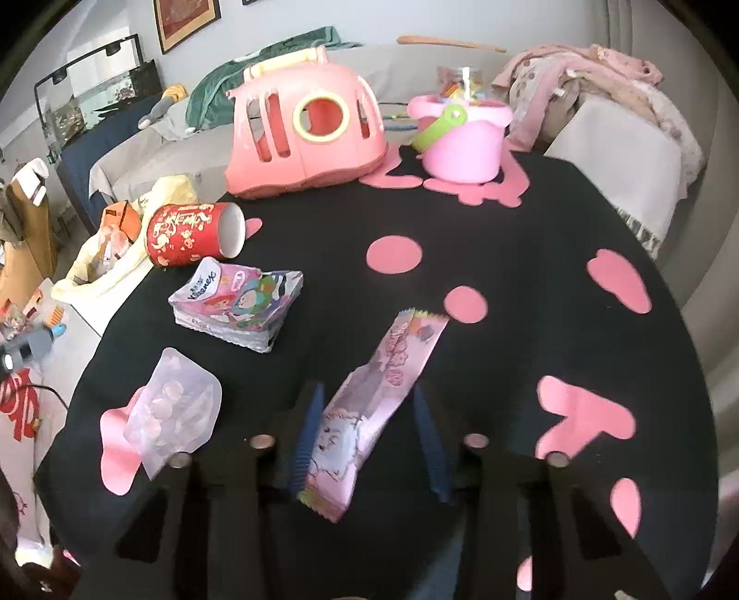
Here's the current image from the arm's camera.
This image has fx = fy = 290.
Give me the depth of the pink snack wrapper seen at 369,411. Answer in m. Answer in a sentence. The pink snack wrapper seen at 369,411 sits 0.118 m from the camera.
Between the spot at 439,321 and the spot at 443,538, which is further from where the shot was taken? Answer in a sentence. Between the spot at 443,538 and the spot at 439,321, the more distant from the lens is the spot at 439,321.
Which object, the spot at 275,477 or the spot at 354,375, has more distance to the camera? Answer in a sentence. Comparing how far the spot at 275,477 and the spot at 354,375 are from the camera, the farther is the spot at 354,375.
how about the spot at 254,128, is it farther than 0.4 m from the camera nope
Camera distance of the spot at 127,300, in m? Answer in a sentence. From the lens, the spot at 127,300 is about 0.226 m away.
What distance separates the spot at 288,350 from the camera, in m? Answer in a sentence. Relative to the camera, the spot at 288,350 sits at a depth of 0.162 m.
